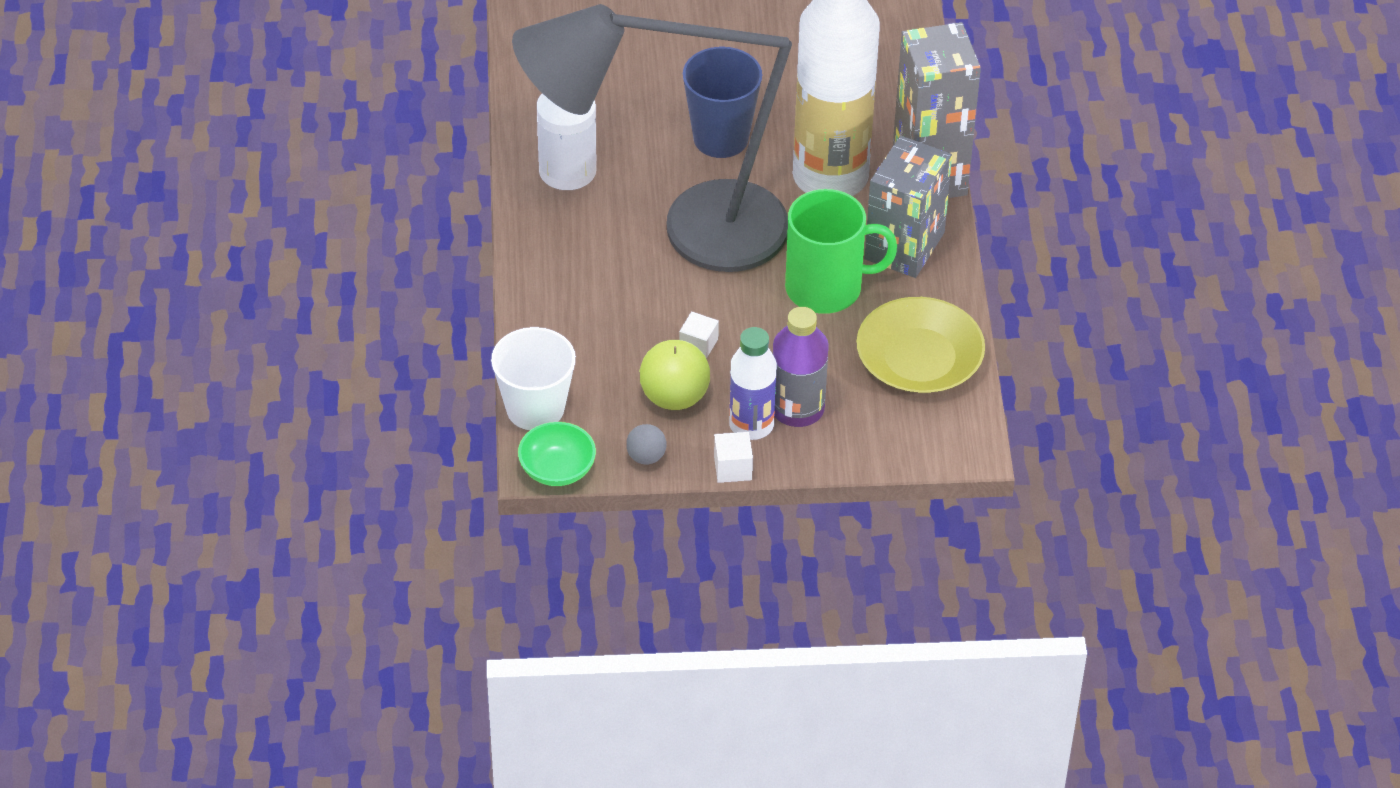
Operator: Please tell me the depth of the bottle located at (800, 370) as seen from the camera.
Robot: 3.52 metres
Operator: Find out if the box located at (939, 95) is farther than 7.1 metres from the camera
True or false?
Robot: false
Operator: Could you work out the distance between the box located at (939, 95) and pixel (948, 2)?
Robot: 1.75 metres
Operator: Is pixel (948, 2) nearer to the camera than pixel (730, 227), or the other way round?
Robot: pixel (730, 227)
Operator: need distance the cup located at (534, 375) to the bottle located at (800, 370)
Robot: 0.30 metres
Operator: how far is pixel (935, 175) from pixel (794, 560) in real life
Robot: 1.10 metres
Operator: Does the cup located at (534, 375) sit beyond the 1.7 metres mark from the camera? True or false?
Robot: true
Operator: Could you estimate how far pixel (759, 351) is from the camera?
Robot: 3.49 metres
